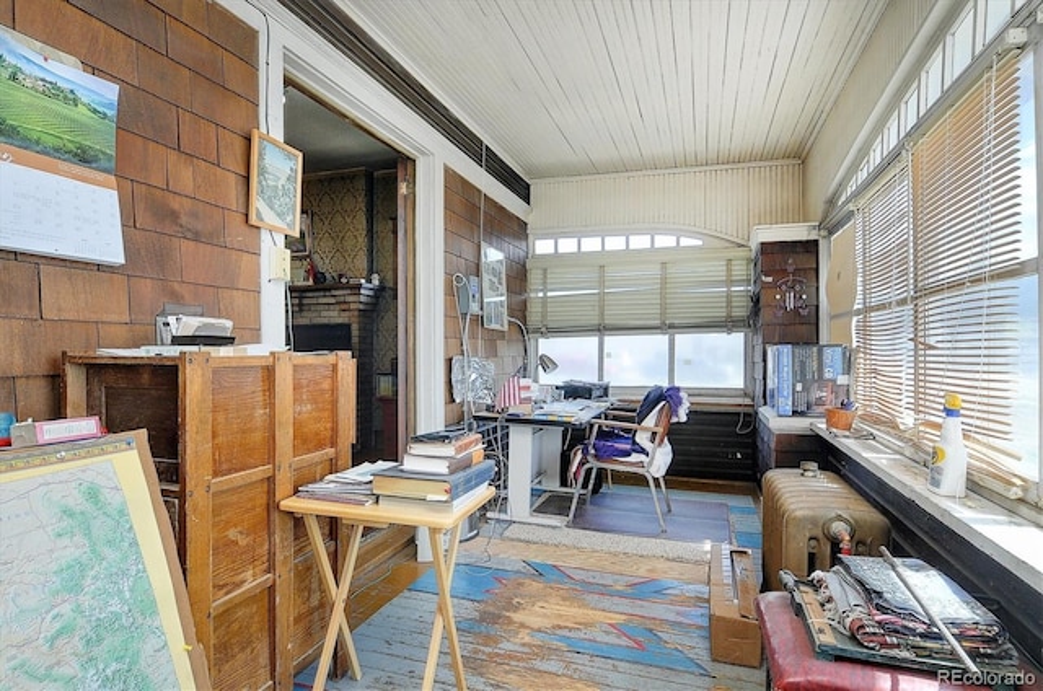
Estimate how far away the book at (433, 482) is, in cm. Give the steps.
Opposite edges: (372, 487), (494, 478)
True span ≈ 39.6 cm
Apparent span = sqrt((494 - 372)^2 + (487 - 478)^2) = 122 px
Focal length ≈ 530 px
Depth = focal length * true span / apparent span = 530 * 39.6 / 122 = 172.0 cm
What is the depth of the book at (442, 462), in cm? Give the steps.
Opposite edges: (400, 467), (484, 457)
True span ≈ 28.4 cm
Apparent span = sqrt((484 - 400)^2 + (467 - 457)^2) = 85 px
Depth = focal length * true span / apparent span = 530 * 28.4 / 85 = 177.1 cm
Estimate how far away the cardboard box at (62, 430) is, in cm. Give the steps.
Opposite edges: (10, 435), (102, 425)
True span ≈ 20.6 cm
Apparent span = sqrt((102 - 10)^2 + (435 - 425)^2) = 93 px
Depth = focal length * true span / apparent span = 530 * 20.6 / 93 = 117.4 cm
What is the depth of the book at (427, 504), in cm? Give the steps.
Opposite edges: (377, 502), (490, 487)
True span ≈ 36.8 cm
Apparent span = sqrt((490 - 377)^2 + (502 - 487)^2) = 114 px
Depth = focal length * true span / apparent span = 530 * 36.8 / 114 = 171.1 cm
